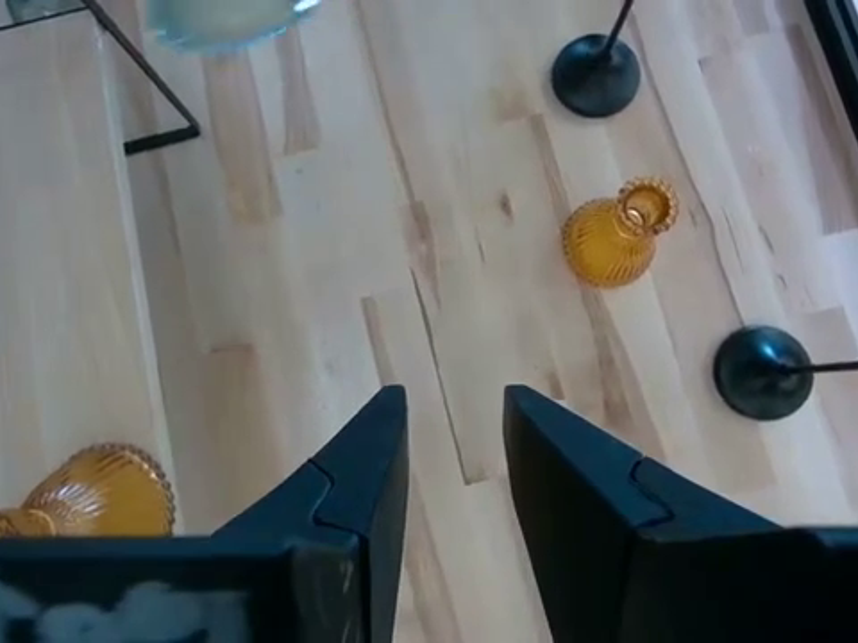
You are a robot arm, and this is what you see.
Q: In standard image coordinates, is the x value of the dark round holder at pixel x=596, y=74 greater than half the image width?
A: yes
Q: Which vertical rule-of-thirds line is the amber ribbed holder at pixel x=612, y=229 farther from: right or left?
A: left
